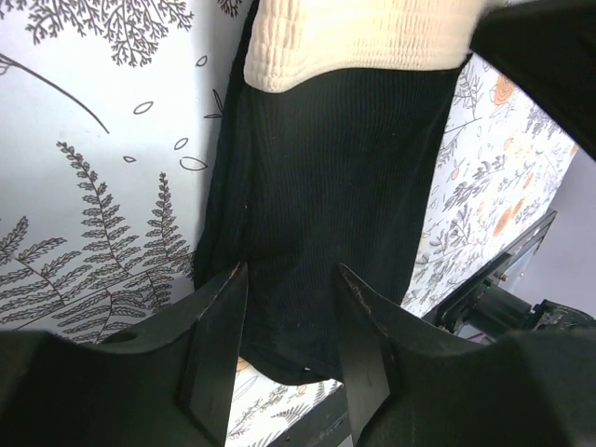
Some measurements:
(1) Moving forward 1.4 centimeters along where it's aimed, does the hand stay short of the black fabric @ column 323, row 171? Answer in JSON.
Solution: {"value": true}
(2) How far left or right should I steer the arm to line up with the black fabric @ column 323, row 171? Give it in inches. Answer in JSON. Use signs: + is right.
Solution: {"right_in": 0.6}
